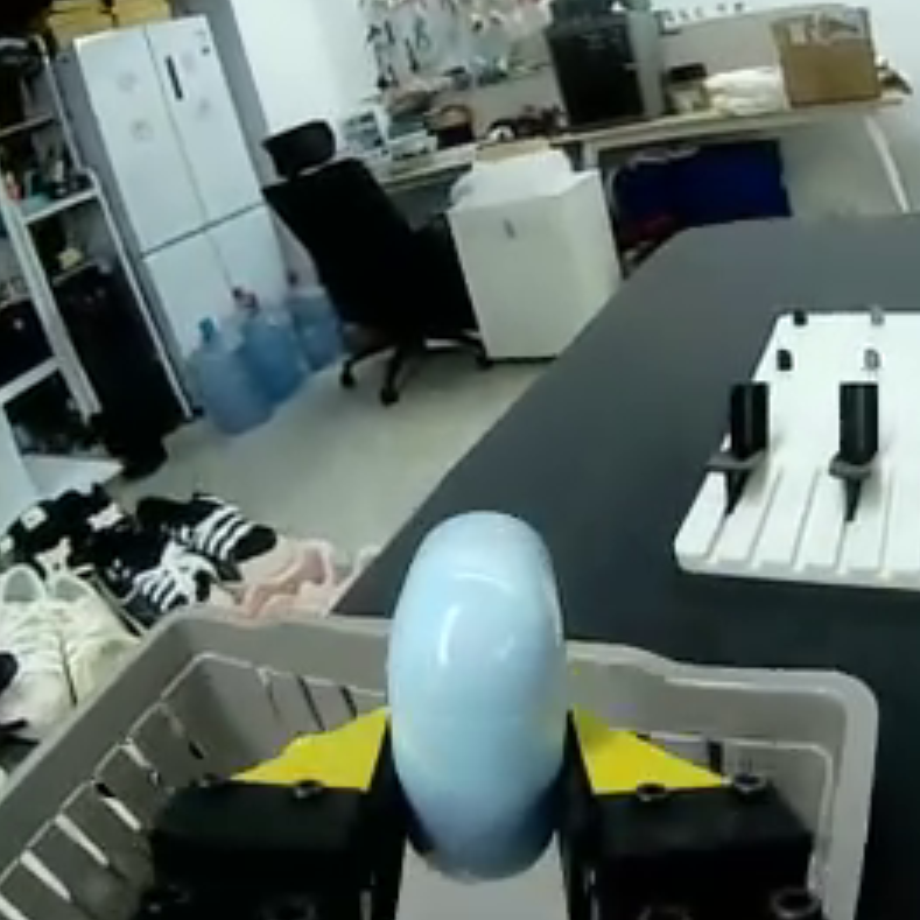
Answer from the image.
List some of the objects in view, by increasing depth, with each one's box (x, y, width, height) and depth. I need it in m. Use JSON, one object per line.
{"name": "black cylindrical tool", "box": [829, 381, 49, 140], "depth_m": 0.340}
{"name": "white shoe", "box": [45, 570, 91, 133], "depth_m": 0.716}
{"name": "cardboard box", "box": [773, 3, 109, 105], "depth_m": 2.139}
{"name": "white cabinet", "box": [448, 171, 171, 189], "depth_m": 2.487}
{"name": "black office chair", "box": [262, 122, 228, 284], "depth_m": 2.697}
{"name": "white cabinet", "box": [73, 31, 137, 217], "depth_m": 2.797}
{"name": "blue water jug", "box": [189, 318, 84, 116], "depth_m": 2.902}
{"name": "blue water jug", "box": [238, 290, 70, 112], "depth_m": 3.073}
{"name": "white cabinet", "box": [140, 17, 119, 207], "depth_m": 3.250}
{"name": "blue water jug", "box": [287, 283, 56, 84], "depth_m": 3.296}

